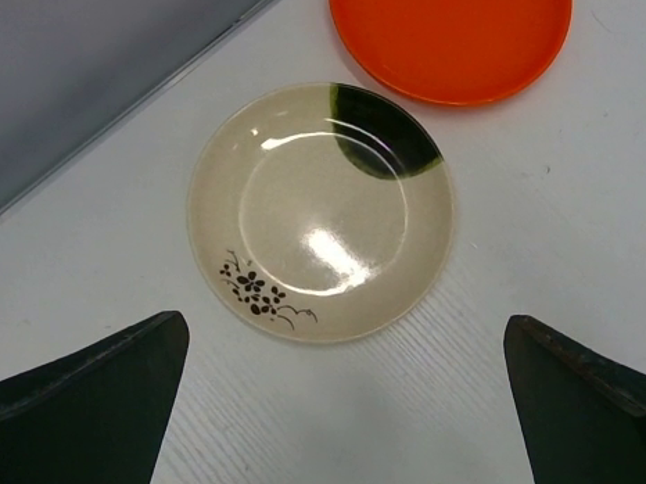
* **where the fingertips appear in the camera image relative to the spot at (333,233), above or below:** below
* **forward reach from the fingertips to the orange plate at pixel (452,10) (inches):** 10.2
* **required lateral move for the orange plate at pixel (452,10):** right
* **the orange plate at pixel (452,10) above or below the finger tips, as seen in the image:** above
